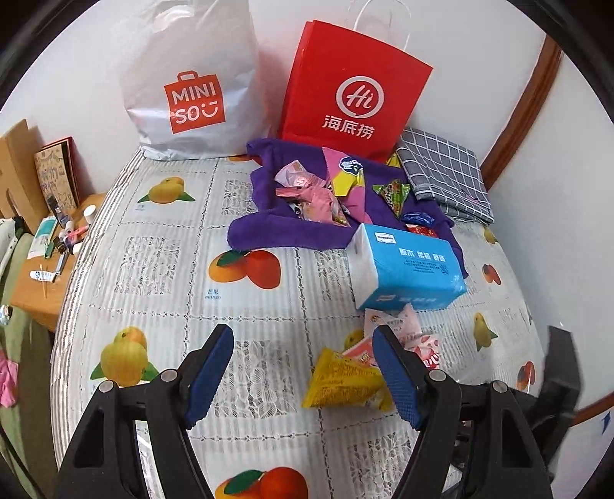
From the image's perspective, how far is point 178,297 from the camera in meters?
0.222

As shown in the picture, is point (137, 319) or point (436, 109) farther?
point (436, 109)

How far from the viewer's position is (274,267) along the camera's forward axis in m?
0.275

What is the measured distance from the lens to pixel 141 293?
0.211 meters

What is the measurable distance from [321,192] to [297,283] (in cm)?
11.3

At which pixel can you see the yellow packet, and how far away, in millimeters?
(345,380), 180 millimeters

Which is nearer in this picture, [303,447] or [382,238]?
[303,447]

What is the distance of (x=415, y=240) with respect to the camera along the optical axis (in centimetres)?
27.6

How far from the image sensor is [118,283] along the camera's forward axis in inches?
8.18

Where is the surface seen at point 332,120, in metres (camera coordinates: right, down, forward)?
(0.052, -0.259, 0.359)

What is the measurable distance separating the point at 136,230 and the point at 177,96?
211 millimetres

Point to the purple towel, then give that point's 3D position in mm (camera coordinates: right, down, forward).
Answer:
(261, 227), at (-47, -45, 264)

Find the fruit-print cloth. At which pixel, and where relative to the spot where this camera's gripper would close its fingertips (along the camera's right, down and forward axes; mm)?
(153,269), offset (-169, -32, 100)

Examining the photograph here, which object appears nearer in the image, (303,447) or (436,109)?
(303,447)

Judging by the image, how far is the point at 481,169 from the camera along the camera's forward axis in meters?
0.591

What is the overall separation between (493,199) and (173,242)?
912 millimetres

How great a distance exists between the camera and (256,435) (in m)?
0.167

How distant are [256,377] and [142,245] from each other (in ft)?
0.671

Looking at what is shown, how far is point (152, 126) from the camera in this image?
27.2 centimetres

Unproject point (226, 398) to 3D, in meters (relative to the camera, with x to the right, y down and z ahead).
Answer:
(-0.068, 0.118, 0.180)
